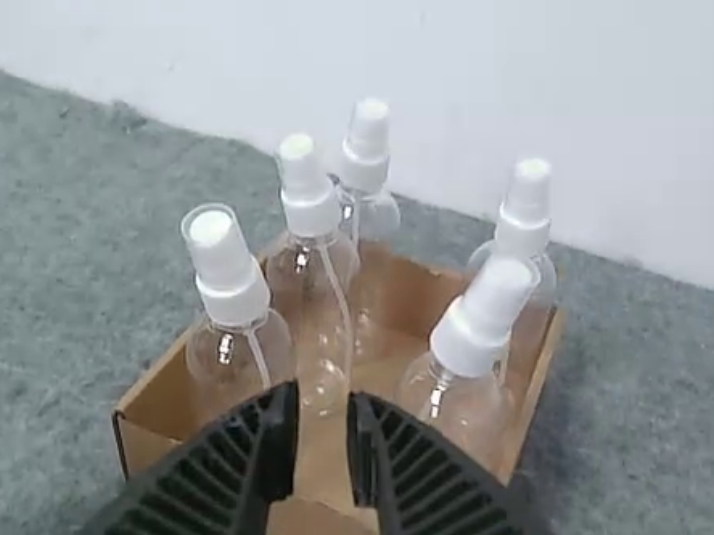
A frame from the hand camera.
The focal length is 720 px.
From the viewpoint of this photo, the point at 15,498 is 0.361 m away.
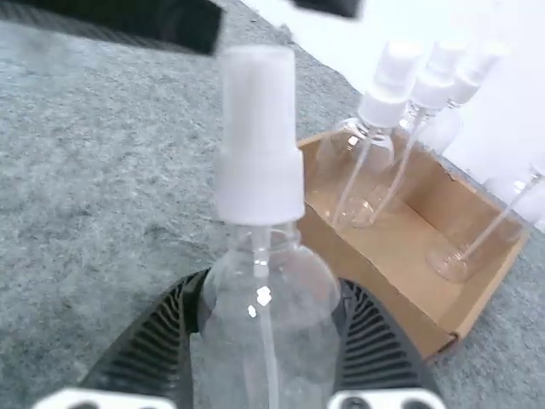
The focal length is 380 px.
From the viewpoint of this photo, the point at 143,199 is 0.247 m away.
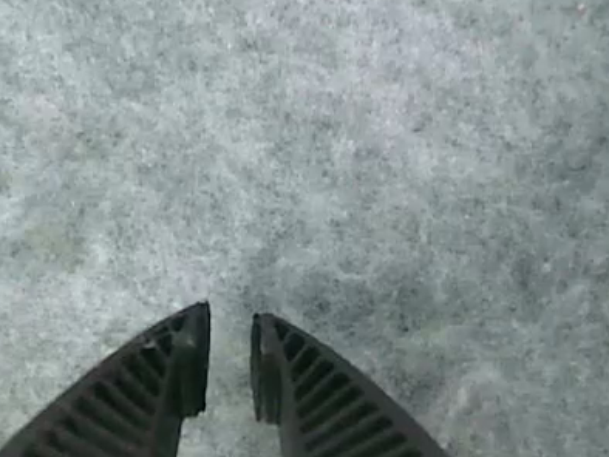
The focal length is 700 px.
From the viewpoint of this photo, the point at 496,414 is 0.143 m away.
